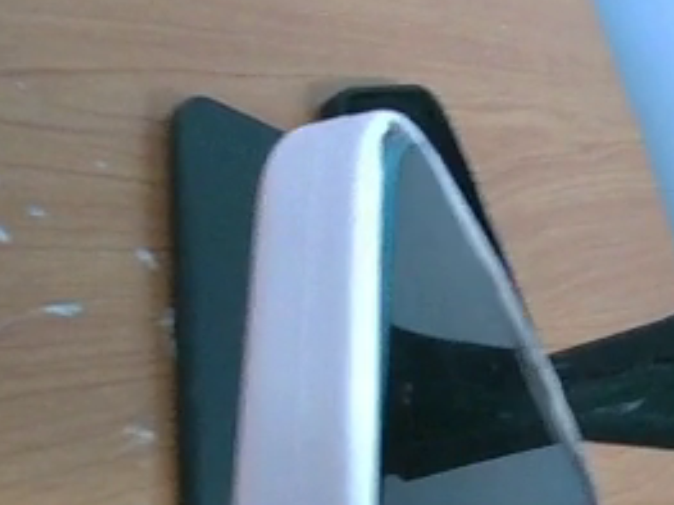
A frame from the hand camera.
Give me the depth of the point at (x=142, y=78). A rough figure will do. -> about 13 inches
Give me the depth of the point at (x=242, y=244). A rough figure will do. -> about 12 inches
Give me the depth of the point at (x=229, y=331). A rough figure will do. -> about 12 inches
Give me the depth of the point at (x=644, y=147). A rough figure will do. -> about 25 inches
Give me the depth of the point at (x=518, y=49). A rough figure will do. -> about 21 inches
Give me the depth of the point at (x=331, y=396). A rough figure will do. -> about 3 inches
